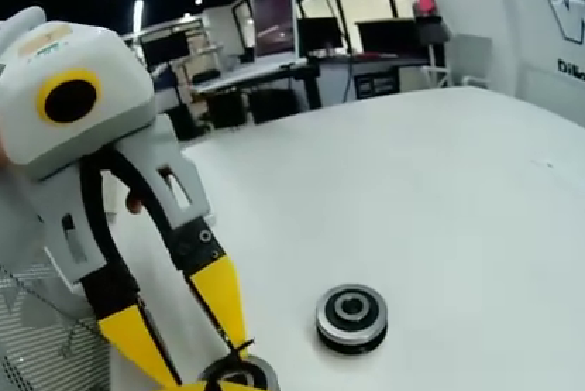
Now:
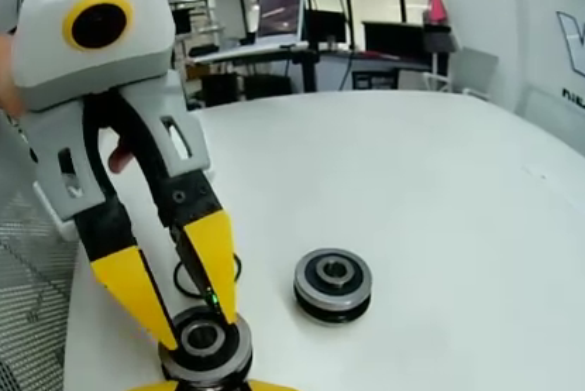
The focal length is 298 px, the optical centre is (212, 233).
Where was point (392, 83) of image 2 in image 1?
[394, 83]
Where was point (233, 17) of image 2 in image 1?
[229, 34]
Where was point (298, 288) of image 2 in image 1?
[319, 327]
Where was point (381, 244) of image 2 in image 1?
[395, 270]
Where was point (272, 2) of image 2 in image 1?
[265, 19]
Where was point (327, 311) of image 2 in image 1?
[347, 345]
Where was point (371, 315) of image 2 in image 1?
[388, 343]
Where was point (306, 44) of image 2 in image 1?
[305, 60]
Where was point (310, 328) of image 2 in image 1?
[333, 361]
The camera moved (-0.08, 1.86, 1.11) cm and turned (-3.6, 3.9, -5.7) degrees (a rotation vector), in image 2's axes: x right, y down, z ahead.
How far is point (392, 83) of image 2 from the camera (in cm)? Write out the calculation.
Match in image 1: (394, 83)
Lens distortion: too large to triangulate
Depth by eye ≈ 157.8 cm
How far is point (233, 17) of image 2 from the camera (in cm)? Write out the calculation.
Match in image 1: (229, 34)
Lens distortion: too large to triangulate
Depth by eye ≈ 374.4 cm
